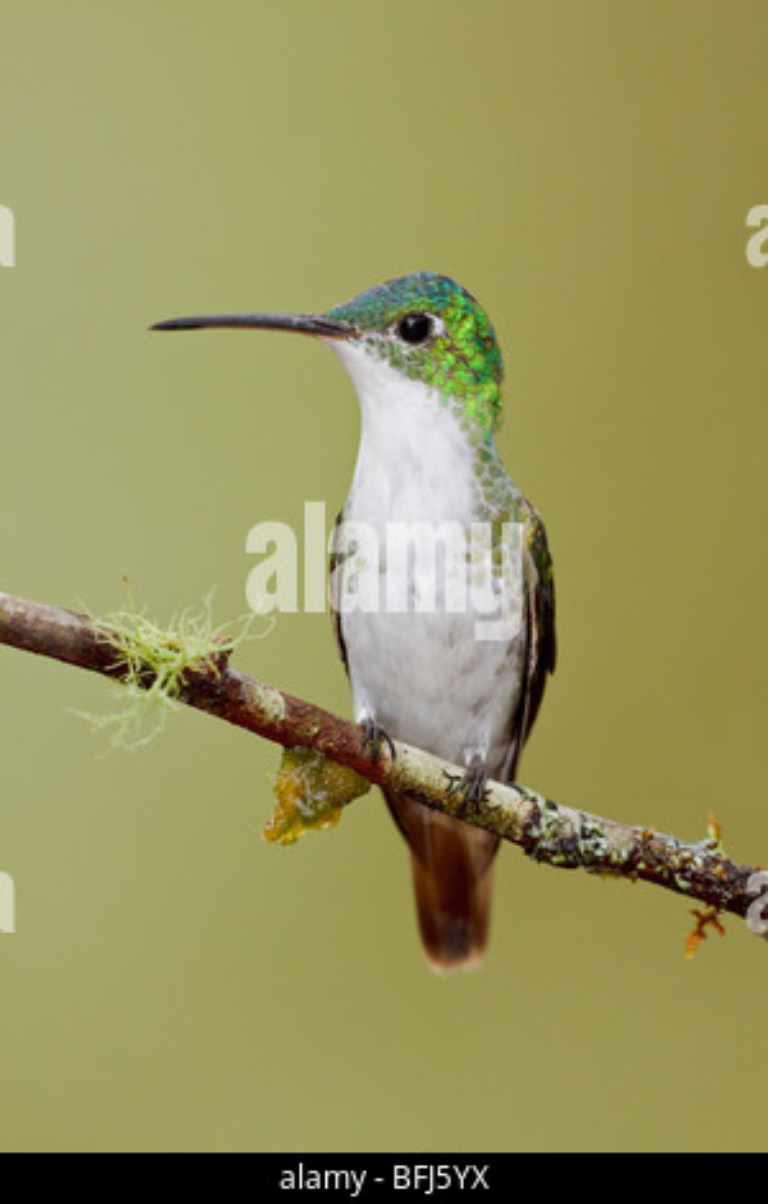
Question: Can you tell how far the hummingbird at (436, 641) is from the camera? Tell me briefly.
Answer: Around 0.214 m.

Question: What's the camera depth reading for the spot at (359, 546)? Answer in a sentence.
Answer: That's 0.211 m.

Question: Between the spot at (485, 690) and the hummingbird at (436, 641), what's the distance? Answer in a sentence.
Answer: They're about 0.011 m apart.

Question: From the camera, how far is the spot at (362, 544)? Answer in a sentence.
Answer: The spot at (362, 544) sits about 0.210 m away.

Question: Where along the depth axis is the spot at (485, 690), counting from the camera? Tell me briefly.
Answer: Roughly 0.222 m from the viewpoint.

